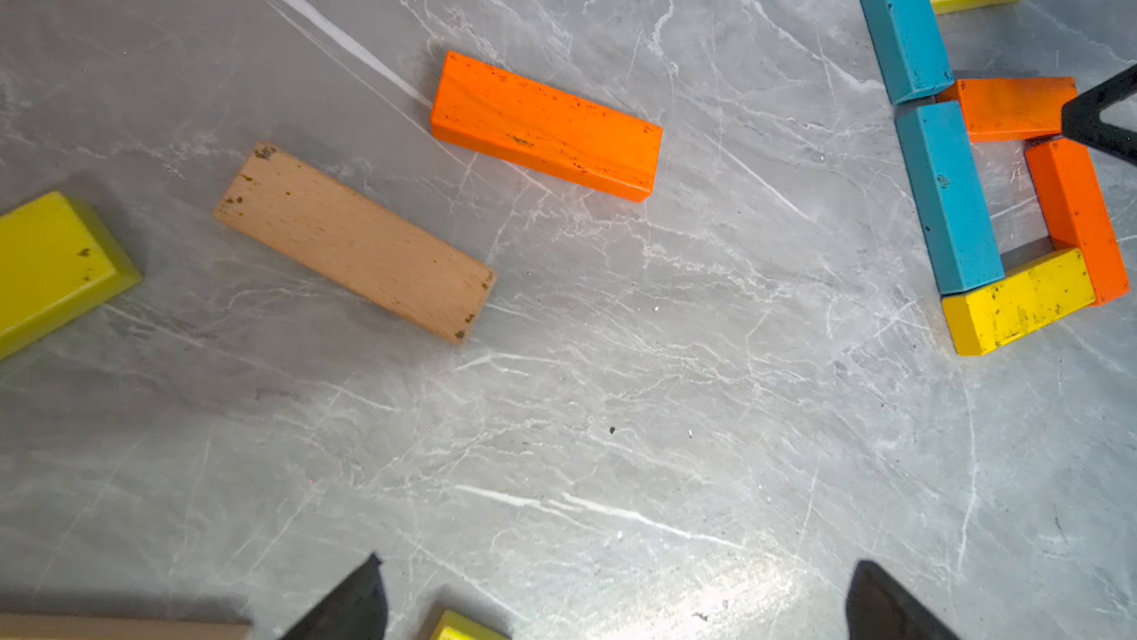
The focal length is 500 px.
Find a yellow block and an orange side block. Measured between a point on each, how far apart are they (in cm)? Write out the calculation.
Yellow block: at (1021, 304), depth ≈ 25.5 cm
Orange side block: at (1011, 108), depth ≈ 26.7 cm
Difference in the image plane ≈ 9.8 cm
Depth difference = 26.7 - 25.5 = 1.2 cm
Total distance = √(difference in the image plane² + depth difference²) = √(9.8² + 1.2²) = 9.9 cm
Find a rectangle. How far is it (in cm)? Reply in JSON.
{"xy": [286, 205], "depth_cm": 16.8}
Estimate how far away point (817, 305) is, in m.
0.238
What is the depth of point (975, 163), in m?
0.275
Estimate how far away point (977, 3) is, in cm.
28.0
